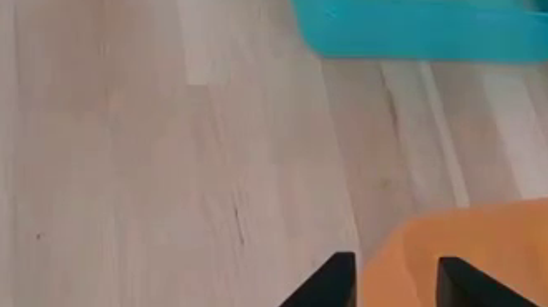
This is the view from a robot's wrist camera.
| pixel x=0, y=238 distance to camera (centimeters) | 28 |
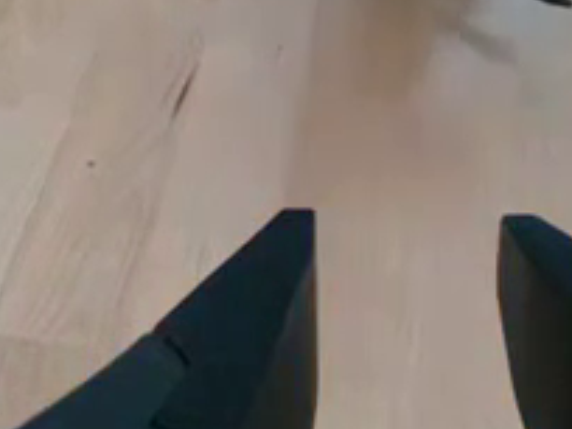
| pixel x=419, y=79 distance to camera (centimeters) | 41 |
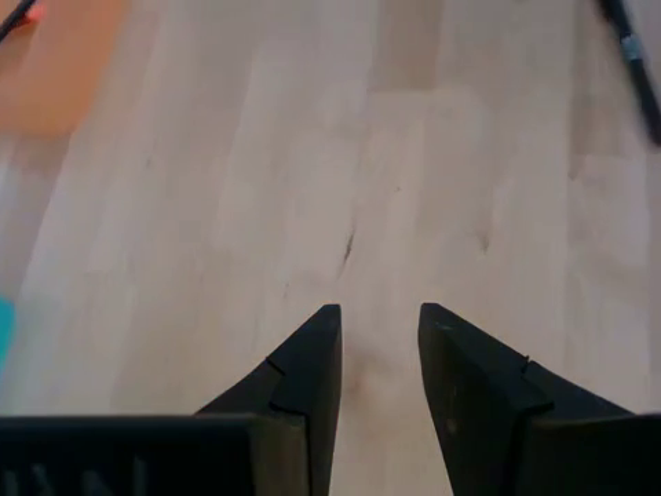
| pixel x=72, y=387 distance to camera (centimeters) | 30 |
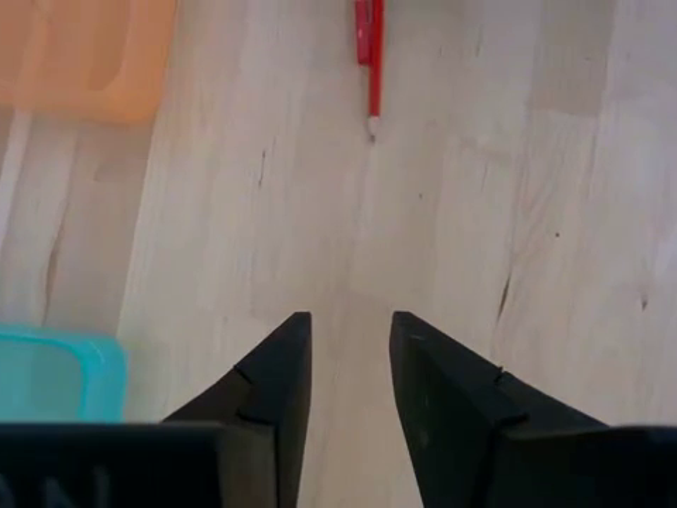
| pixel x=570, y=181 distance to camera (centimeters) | 30 |
